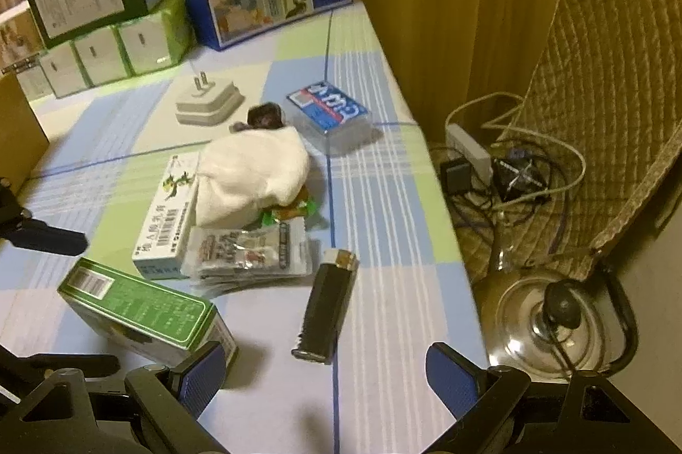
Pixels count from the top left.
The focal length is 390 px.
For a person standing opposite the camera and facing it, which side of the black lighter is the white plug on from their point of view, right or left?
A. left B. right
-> B
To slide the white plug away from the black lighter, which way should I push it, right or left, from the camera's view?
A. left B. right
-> A
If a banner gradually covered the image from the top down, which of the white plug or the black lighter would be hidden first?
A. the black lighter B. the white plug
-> B
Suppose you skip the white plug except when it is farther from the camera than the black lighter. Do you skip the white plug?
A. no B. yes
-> A
